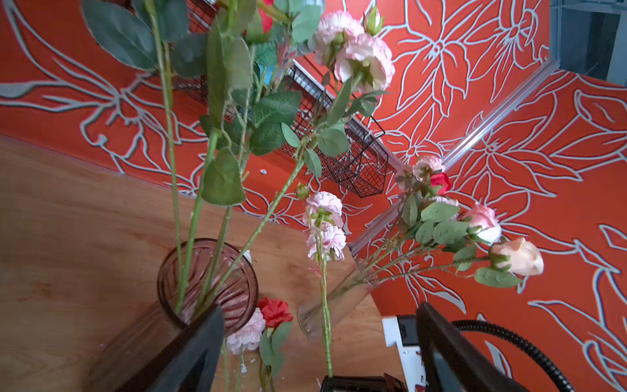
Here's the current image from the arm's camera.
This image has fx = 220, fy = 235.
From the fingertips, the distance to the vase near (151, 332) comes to 0.223 meters.
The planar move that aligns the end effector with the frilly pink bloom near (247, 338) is 0.120 meters left and 0.295 meters down.
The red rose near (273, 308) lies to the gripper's left.
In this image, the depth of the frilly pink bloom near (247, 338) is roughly 0.376 meters.
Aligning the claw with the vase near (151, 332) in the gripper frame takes 0.165 meters left and 0.130 meters down.
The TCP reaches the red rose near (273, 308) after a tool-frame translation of 0.088 meters left, 0.310 meters down and 0.233 meters forward.
